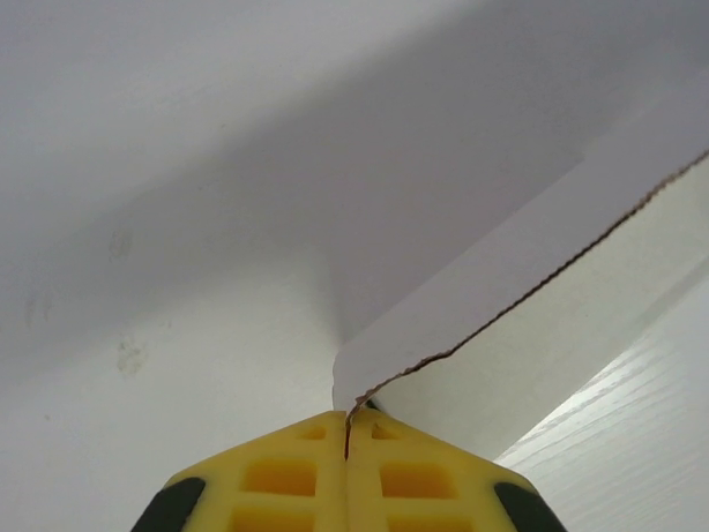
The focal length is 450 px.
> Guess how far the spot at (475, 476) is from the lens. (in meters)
around 0.066 meters
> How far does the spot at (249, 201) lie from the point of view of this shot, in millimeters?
around 211 millimeters
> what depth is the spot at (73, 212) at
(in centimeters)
around 20.5 centimeters
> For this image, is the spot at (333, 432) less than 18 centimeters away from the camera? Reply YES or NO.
YES
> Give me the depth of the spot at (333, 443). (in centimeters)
around 7.6 centimeters
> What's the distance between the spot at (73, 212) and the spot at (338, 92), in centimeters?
around 13.6 centimeters
